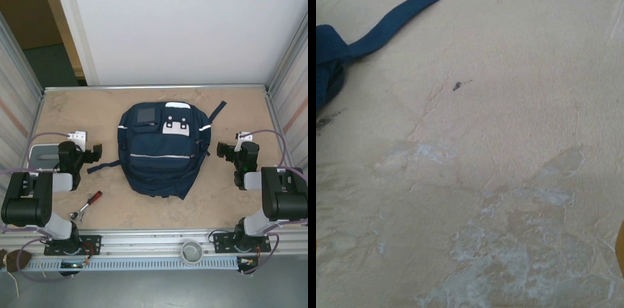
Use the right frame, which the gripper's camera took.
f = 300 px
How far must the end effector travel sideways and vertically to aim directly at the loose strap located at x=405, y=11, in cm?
6 cm left; 5 cm up

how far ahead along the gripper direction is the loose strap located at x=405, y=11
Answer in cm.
approximately 22 cm

